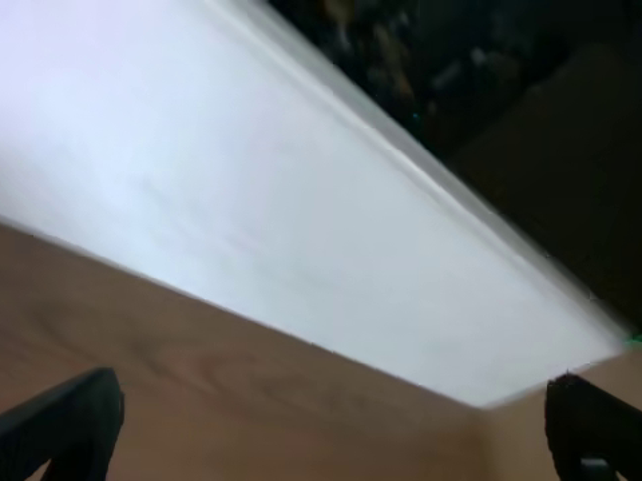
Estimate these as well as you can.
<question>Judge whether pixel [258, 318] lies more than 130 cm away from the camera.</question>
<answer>no</answer>
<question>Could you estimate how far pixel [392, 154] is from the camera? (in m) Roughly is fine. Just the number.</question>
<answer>0.49</answer>
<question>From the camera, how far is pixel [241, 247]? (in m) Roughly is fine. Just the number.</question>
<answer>0.58</answer>
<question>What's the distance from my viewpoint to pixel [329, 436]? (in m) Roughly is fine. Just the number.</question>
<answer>0.68</answer>
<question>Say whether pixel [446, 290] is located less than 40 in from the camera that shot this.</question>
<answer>yes</answer>
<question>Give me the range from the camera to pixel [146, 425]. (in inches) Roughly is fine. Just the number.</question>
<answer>20</answer>
